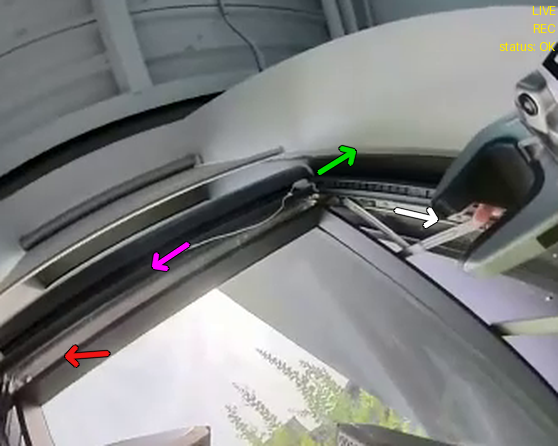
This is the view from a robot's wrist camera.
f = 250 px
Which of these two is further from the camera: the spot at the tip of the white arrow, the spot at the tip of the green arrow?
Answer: spot at the tip of the green arrow
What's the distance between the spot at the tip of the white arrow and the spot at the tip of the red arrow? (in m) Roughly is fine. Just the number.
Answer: 0.62
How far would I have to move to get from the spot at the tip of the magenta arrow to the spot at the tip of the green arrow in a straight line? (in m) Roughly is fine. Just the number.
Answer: 0.44
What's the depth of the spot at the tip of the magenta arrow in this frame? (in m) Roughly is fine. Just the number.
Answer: 0.36
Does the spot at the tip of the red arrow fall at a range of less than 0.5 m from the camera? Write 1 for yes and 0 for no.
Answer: 1
